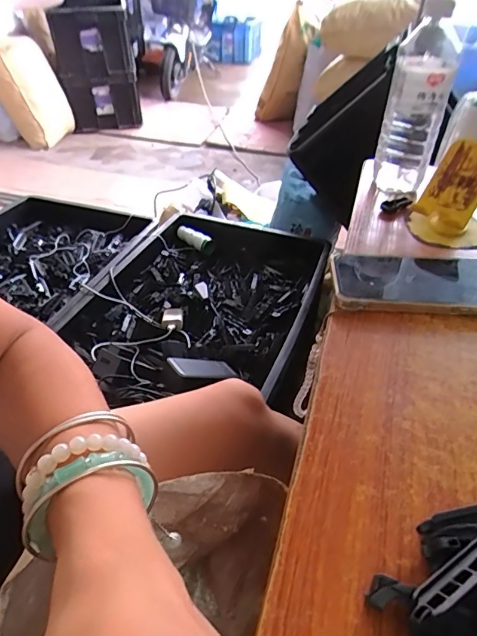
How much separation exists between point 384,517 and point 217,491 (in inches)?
4.23

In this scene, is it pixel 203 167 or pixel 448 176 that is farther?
pixel 203 167

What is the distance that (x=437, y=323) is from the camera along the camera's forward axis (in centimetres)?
39.8

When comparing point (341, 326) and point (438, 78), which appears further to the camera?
point (438, 78)

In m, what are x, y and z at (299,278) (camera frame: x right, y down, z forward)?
(0.146, -0.095, 1.070)

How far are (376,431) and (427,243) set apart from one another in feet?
0.917

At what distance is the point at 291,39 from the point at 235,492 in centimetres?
272.8

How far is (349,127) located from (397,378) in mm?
676

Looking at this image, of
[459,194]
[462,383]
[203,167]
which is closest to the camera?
[462,383]

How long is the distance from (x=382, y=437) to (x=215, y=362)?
1.576ft

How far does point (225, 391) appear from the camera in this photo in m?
0.461

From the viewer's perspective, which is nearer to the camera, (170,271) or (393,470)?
(393,470)

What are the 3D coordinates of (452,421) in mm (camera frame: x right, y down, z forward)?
(151, 73, 315)

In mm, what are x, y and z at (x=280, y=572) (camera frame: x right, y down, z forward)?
(22, 133, 233)

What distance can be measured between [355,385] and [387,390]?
0.076 feet

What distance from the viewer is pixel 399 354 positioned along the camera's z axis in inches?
14.42

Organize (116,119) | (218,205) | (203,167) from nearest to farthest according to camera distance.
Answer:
(218,205), (203,167), (116,119)

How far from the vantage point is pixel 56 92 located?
250.7cm

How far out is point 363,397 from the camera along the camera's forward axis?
32.9 centimetres

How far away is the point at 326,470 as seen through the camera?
0.281 meters

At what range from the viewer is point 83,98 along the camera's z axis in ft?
8.314

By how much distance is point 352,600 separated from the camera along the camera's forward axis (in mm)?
224

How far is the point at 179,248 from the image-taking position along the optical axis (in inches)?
44.28
